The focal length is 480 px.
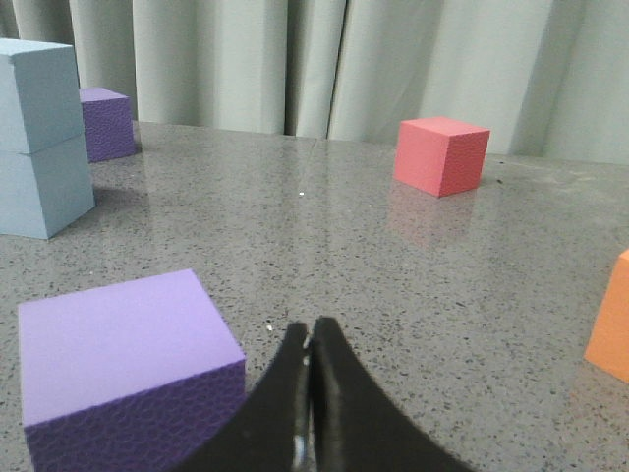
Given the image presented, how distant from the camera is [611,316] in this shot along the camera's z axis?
0.24 meters

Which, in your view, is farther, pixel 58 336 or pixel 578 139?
pixel 578 139

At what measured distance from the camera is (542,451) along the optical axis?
7.90 inches

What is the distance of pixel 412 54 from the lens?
0.60m

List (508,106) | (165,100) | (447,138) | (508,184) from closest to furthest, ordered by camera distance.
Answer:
(447,138)
(508,184)
(508,106)
(165,100)

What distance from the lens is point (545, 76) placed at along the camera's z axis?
0.58 metres

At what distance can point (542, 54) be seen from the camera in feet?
1.83

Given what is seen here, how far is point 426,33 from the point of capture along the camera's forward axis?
58.6 cm

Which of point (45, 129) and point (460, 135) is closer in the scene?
point (45, 129)

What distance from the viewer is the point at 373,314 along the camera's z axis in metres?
0.28

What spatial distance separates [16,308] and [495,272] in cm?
29.5

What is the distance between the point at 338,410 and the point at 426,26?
585 millimetres

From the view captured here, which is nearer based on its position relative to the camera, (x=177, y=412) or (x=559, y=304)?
(x=177, y=412)

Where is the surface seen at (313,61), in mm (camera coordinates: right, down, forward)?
(2, -198, 589)

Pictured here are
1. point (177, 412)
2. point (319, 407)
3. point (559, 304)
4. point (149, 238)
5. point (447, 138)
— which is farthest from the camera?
point (447, 138)

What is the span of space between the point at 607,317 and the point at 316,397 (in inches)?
8.20

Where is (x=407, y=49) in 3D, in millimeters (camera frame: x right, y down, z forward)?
(117, -214, 594)

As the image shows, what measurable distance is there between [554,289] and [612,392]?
3.68 inches

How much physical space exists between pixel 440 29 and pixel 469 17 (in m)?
0.03

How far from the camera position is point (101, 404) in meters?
0.13

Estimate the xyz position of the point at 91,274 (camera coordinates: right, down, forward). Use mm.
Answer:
(-135, 31, 299)

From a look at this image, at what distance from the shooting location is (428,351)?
0.25 m

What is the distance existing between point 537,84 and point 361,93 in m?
0.21
